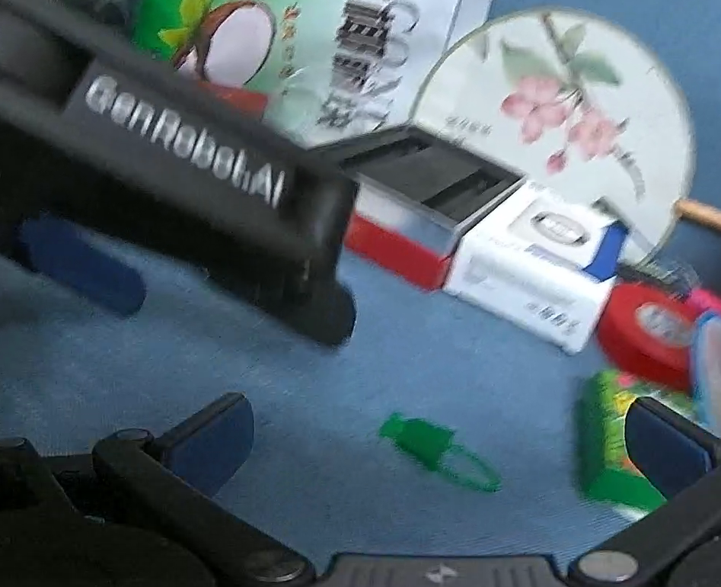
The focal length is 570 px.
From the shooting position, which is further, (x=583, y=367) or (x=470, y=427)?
(x=583, y=367)

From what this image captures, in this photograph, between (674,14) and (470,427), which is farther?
(674,14)

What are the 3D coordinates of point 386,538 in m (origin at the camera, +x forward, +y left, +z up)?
(0.157, -0.006, -0.072)

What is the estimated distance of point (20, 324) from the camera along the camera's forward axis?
0.630 ft

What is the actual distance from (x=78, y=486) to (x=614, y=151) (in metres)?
0.350

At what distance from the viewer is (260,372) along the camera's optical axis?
0.676 ft

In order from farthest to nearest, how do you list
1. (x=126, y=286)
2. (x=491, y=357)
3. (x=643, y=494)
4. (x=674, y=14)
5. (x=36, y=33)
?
(x=674, y=14) → (x=491, y=357) → (x=126, y=286) → (x=643, y=494) → (x=36, y=33)

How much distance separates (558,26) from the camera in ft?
1.079

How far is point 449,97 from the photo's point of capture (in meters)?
0.370

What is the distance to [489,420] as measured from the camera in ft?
0.684

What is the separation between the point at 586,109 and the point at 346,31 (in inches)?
6.98

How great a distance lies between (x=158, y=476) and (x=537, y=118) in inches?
13.33

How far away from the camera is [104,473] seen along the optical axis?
8.3cm

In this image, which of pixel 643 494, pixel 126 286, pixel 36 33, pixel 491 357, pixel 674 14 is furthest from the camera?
pixel 674 14

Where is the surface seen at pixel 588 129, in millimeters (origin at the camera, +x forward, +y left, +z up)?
(338, -146, 107)

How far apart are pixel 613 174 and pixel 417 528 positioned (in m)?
0.273

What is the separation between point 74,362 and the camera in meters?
0.186

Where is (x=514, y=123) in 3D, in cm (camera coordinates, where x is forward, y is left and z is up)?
(35.7, -10.0, 11.4)

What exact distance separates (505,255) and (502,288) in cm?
1.5

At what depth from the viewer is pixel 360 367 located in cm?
22.0

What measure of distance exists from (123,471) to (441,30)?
1.177ft

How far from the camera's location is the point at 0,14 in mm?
68

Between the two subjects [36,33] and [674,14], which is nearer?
[36,33]
